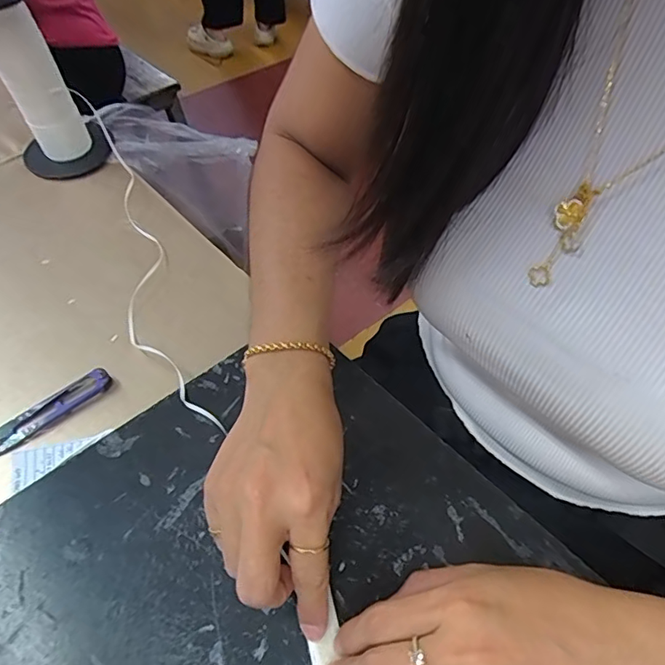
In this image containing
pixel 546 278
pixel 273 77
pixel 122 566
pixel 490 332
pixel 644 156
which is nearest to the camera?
pixel 644 156

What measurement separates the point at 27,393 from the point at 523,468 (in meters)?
0.37

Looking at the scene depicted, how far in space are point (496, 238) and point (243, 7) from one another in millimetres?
2479

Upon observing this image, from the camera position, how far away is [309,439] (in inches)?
10.76

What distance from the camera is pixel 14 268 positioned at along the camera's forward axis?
491 millimetres

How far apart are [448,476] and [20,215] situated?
494mm

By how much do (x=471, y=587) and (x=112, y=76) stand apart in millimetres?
1130

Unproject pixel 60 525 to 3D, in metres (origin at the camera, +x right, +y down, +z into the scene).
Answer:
(-0.165, 0.119, 0.311)

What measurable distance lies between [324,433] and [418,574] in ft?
0.31

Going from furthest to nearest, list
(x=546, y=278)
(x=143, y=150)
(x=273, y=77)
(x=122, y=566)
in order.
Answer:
(x=273, y=77) > (x=143, y=150) > (x=122, y=566) > (x=546, y=278)

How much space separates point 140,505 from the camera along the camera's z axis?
321mm

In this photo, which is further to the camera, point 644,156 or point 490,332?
point 490,332

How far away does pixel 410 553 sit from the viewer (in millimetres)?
303

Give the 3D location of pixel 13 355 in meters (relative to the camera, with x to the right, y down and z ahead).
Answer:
(-0.260, 0.020, 0.428)

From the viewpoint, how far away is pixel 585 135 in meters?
0.19

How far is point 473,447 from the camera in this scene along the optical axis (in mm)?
367

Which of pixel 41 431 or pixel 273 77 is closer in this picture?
pixel 41 431

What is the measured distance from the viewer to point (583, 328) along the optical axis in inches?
8.32

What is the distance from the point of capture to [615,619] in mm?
225

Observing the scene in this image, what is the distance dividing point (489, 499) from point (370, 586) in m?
0.10

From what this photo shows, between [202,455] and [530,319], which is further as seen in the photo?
[202,455]

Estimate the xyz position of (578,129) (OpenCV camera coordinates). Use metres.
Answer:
(0.092, -0.075, 0.196)

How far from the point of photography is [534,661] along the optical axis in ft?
0.70
